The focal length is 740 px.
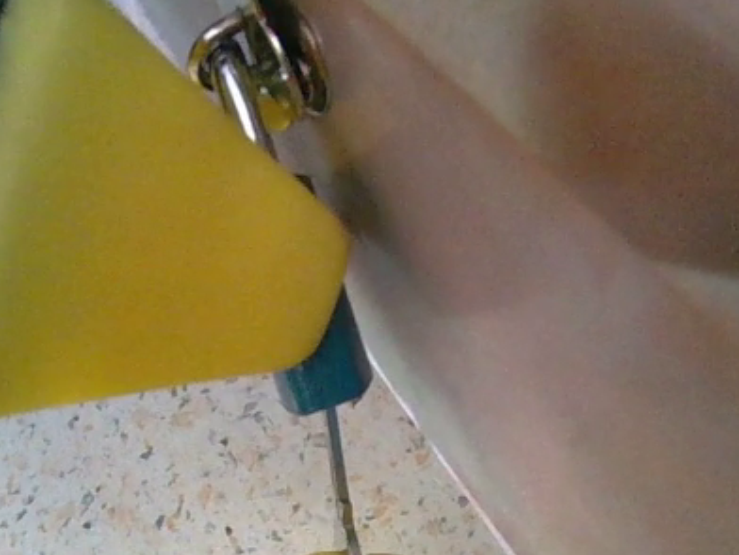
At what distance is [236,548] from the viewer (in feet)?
0.516

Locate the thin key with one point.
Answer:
(340, 474)

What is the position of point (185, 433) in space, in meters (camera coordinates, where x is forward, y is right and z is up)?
(0.174, -0.044, -0.037)

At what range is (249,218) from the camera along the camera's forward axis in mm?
72

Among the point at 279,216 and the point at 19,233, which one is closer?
the point at 19,233

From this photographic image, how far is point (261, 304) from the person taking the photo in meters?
0.077

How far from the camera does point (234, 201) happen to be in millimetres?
69

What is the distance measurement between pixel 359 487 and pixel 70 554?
71 mm

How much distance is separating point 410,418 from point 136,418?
2.72 inches

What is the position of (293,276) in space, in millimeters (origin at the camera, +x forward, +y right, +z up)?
(80, -8, 0)

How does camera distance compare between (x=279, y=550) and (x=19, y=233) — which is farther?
(x=279, y=550)

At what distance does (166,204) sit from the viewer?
0.063 metres

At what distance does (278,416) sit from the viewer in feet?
0.557

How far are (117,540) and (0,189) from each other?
0.136 m

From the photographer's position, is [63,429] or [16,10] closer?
[16,10]

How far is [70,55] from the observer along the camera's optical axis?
5.3cm

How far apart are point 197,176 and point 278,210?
12 mm

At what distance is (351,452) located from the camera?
16.1 cm
